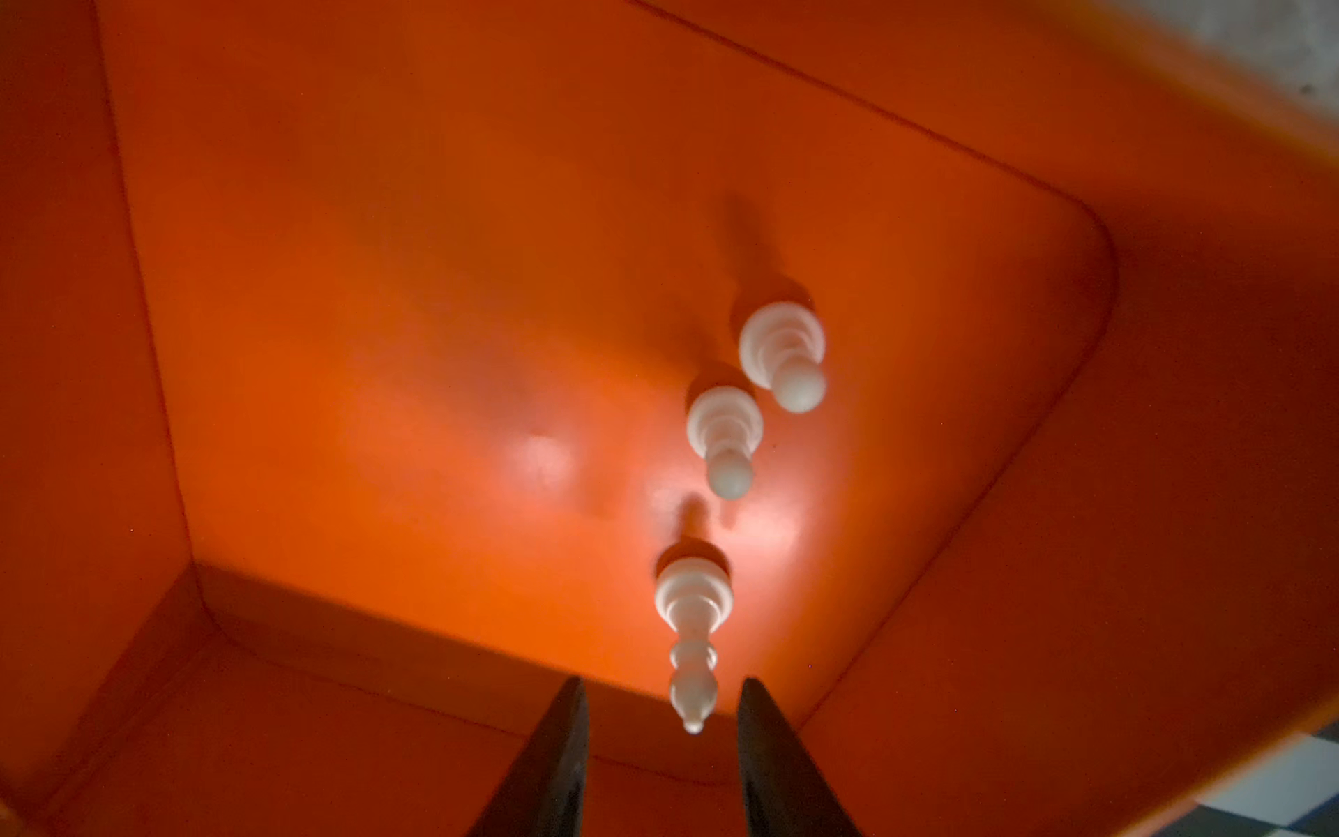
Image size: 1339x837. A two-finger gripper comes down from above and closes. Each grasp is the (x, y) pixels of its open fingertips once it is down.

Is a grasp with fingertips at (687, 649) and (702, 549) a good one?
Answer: Yes

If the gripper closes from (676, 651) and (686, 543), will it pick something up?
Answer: Yes

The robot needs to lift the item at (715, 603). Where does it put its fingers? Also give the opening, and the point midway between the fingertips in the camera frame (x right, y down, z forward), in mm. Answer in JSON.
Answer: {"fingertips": [[636, 601], [748, 607]], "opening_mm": 27, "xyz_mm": [8, 40, 115]}

